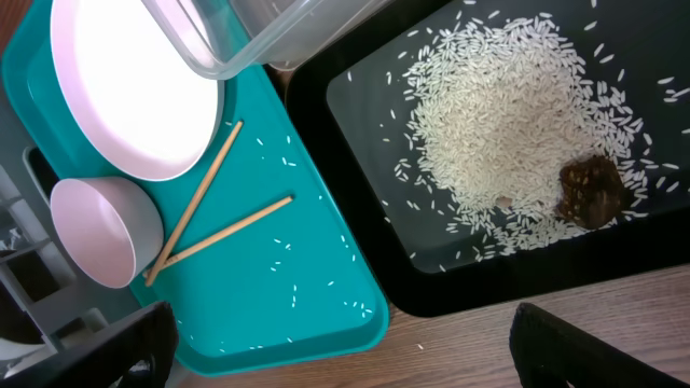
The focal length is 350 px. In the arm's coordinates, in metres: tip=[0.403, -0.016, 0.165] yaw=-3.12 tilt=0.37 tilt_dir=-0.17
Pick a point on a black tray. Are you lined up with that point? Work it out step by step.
Black tray: pixel (638, 247)
Spot straight below the gripper: (429, 164)
Gap right in the picture ≈ 0.127 m
Gap up in the picture ≈ -0.036 m
Picture right, in the arm's axes = (cos(yaw), sin(yaw)) = (cos(-3.12), sin(-3.12)) = (-1.000, -0.022)
Picture up, in the arm's axes = (-sin(yaw), cos(yaw)) = (0.022, -1.000)
Move = gap right * picture right + gap up * picture up = 0.127 * (-1.000, -0.022) + (-0.036) * (0.022, -1.000) = (-0.128, 0.033) m
New position = tip + move = (0.403, -0.016) + (-0.128, 0.033) = (0.275, 0.017) m
Length of the move = sqrt((-0.128)^2 + 0.033^2) = 0.132 m
Lined up (within 0.02 m)? 0.132 >= 0.02, so no
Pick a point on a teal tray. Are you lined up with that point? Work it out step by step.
Teal tray: pixel (245, 332)
Spot straight below the gripper: (429, 164)
Gap right in the picture ≈ -0.176 m
Gap up in the picture ≈ -0.207 m
Picture right, in the arm's axes = (cos(yaw), sin(yaw)) = (cos(-3.12), sin(-3.12)) = (-1.000, -0.022)
Picture up, in the arm's axes = (-sin(yaw), cos(yaw)) = (0.022, -1.000)
Move = gap right * picture right + gap up * picture up = -0.176 * (-1.000, -0.022) + (-0.207) * (0.022, -1.000) = (0.171, 0.211) m
New position = tip + move = (0.403, -0.016) + (0.171, 0.211) = (0.574, 0.195) m
Length of the move = sqrt(0.171^2 + 0.211^2) = 0.272 m
Lined up (within 0.02 m)? 0.272 >= 0.02, so no
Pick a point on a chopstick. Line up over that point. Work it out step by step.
Chopstick: pixel (221, 155)
Spot straight below the gripper: (429, 164)
Gap right in the picture ≈ -0.176 m
Gap up in the picture ≈ -0.011 m (measured in the arm's xy plane; from this camera angle, the point appears above the landing spot)
Picture right, in the arm's axes = (cos(yaw), sin(yaw)) = (cos(-3.12), sin(-3.12)) = (-1.000, -0.022)
Picture up, in the arm's axes = (-sin(yaw), cos(yaw)) = (0.022, -1.000)
Move = gap right * picture right + gap up * picture up = -0.176 * (-1.000, -0.022) + (-0.011) * (0.022, -1.000) = (0.176, 0.015) m
New position = tip + move = (0.403, -0.016) + (0.176, 0.015) = (0.579, -0.001) m
Length of the move = sqrt(0.176^2 + 0.015^2) = 0.177 m
Lined up to begin with (within 0.02 m)? 0.177 >= 0.02, so no
